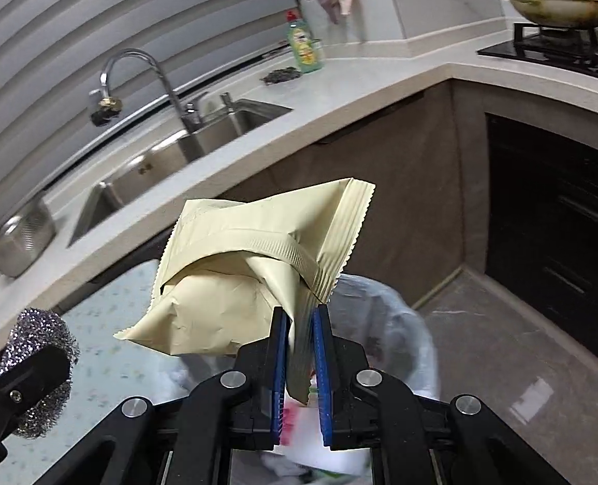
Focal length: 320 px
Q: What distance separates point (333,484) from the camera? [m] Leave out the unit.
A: 0.177
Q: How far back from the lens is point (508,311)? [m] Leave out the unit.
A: 0.921
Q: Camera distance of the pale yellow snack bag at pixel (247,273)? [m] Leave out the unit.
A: 0.137
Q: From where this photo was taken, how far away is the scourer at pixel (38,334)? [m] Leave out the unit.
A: 0.112
